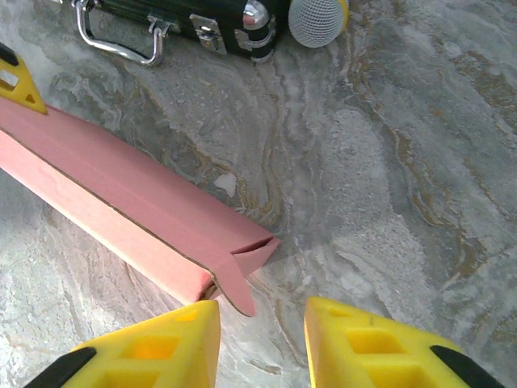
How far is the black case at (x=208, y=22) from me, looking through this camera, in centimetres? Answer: The black case sits about 26.1 centimeters away.
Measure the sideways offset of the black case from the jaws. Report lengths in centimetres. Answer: For the black case: 4.2 centimeters to the left.
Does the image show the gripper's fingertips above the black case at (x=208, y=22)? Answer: No.
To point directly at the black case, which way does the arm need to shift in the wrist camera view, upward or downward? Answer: Up, as the camera sees it.
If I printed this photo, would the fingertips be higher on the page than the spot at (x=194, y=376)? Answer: Yes.
